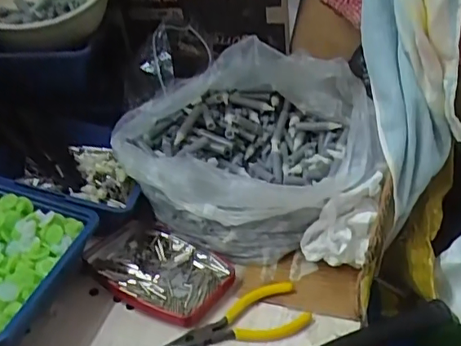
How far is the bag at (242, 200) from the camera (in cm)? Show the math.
Edge pixels: (113, 152), (382, 152)
Actual size ≈ 25.2 cm
Size in pixels = 382 - 113 = 269 px
Focal length ≈ 540 px
Distance = focal length · actual size / size in pixels = 540 · 25.2 / 269 = 50.6 cm
